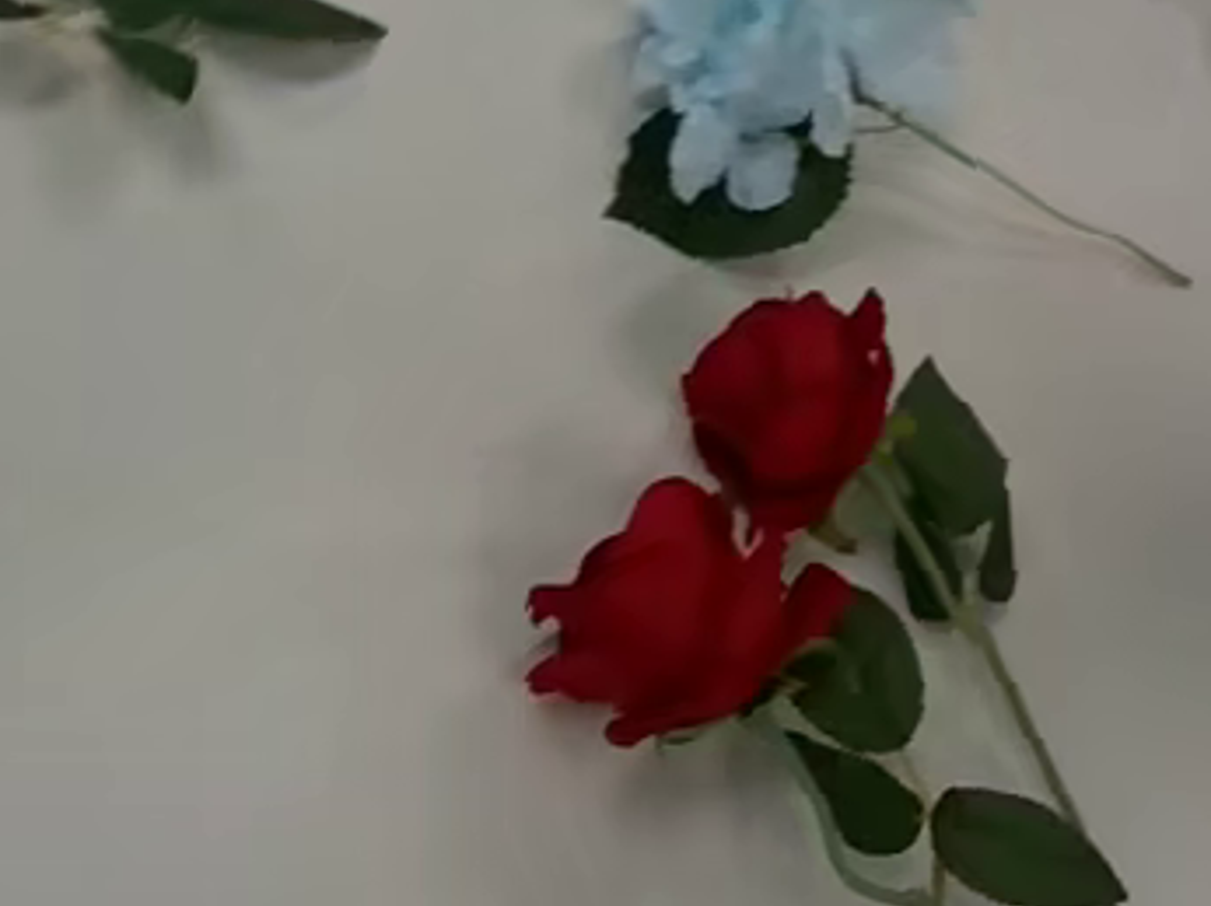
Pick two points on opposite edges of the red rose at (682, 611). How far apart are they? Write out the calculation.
True span ≈ 7.3 cm
Edge pixels: (582, 703), (766, 536)
Span in pixels = √((766 − 582)² + (703 − 536)²) = 248 px
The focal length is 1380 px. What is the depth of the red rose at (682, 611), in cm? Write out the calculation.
Distance from the camera = focal length × true span / span in pixels = 1380 × 7.3 / 248 = 40.6 cm
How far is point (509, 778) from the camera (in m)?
0.402
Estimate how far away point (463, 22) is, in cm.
53.9
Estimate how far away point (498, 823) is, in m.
0.394
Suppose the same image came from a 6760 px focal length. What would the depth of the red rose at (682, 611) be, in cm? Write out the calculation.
Distance from the camera = focal length × true span / span in pixels = 6760 × 7.3 / 248 = 199.0 cm
